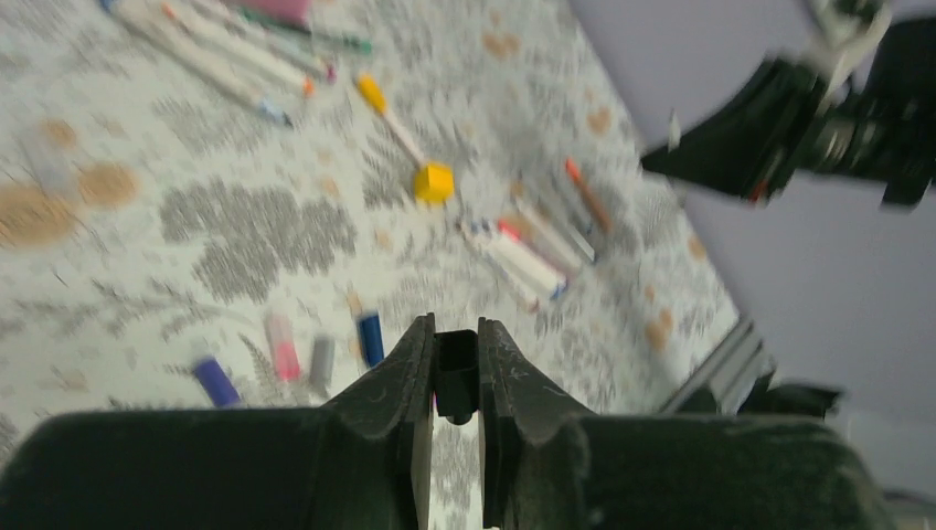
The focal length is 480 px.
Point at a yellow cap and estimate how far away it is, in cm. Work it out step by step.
Position in the image: (369, 88)
Edges: (359, 76), (386, 110)
Span in pixels = √((386 − 359)² + (110 − 76)²) = 43 px
Real span ≈ 3.7 cm
Distance = focal length × real span ÷ span in pixels = 480 × 3.7 ÷ 43 = 41.3 cm
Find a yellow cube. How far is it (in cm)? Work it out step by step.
Position in the image: (434, 187)
Edges: (433, 162), (433, 203)
Span in pixels = 203 − 162 = 41 px
Real span ≈ 3.5 cm
Distance = focal length × real span ÷ span in pixels = 480 × 3.5 ÷ 41 = 41.0 cm
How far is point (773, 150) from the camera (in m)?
0.353
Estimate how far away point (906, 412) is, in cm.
62.7
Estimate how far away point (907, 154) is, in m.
0.344
